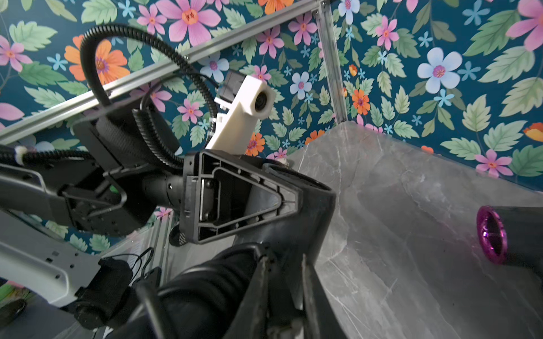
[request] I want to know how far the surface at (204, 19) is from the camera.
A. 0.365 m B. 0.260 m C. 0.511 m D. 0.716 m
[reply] C.
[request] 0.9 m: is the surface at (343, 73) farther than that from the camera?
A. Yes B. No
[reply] B.
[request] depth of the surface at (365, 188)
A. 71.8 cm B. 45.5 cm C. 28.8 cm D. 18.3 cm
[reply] B.
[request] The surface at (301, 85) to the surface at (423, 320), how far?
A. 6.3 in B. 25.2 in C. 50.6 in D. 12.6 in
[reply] B.
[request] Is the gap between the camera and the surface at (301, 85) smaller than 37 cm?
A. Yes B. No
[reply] B.
